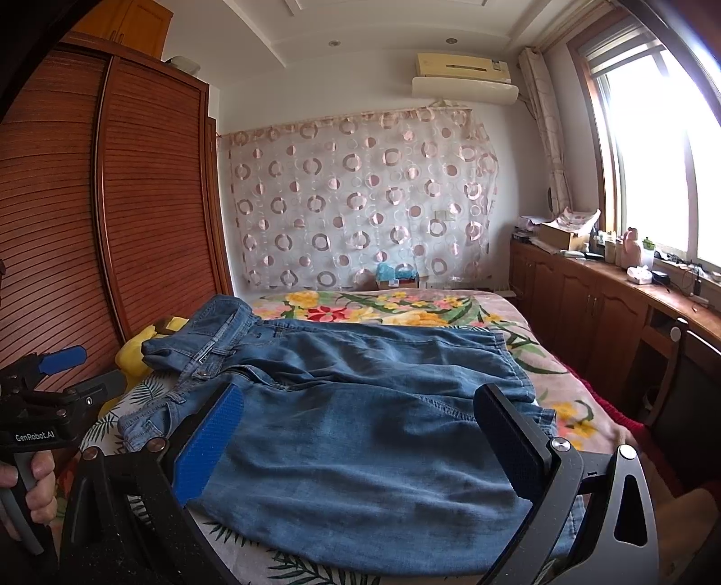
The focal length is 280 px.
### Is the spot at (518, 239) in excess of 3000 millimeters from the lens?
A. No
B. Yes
A

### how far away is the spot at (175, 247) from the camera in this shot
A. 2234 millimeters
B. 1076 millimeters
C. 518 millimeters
B

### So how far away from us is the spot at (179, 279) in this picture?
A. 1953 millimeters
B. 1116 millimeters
B

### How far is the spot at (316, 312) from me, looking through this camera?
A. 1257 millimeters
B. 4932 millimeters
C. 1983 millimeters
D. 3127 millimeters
A

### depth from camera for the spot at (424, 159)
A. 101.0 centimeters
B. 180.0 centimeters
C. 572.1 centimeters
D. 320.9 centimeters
B

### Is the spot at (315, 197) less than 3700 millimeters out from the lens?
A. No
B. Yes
B

